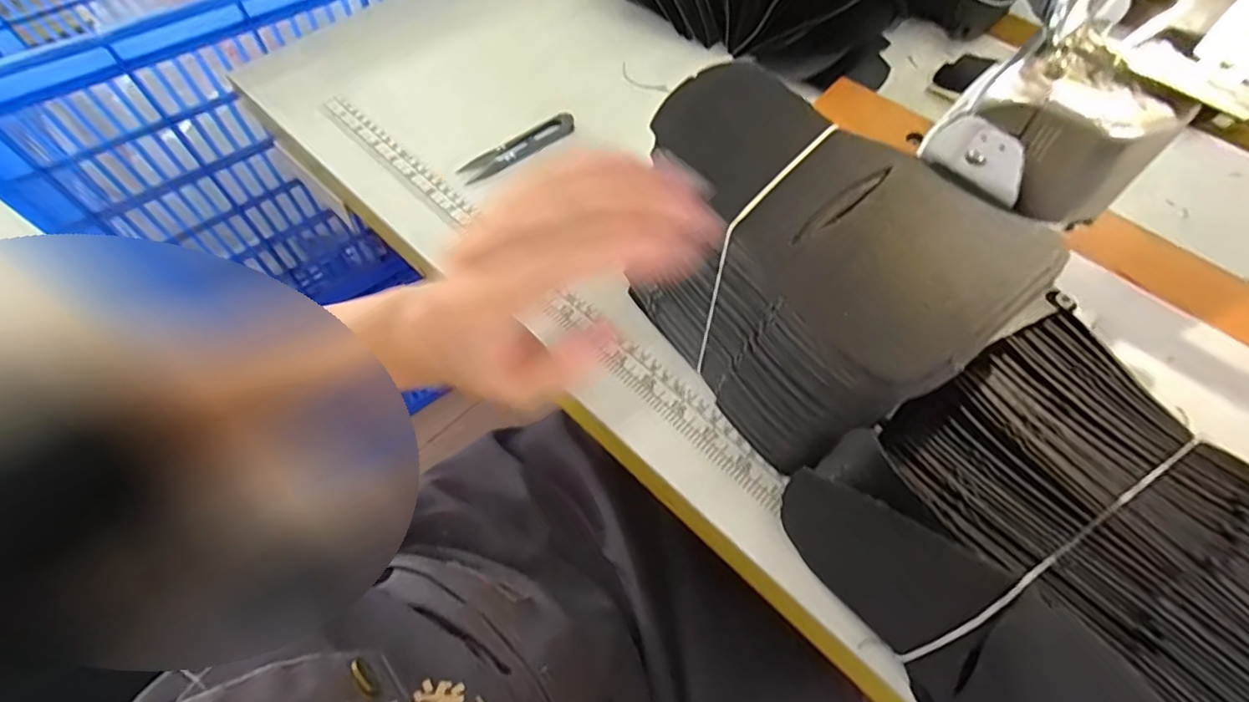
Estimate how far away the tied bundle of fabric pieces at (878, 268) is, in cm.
30.8
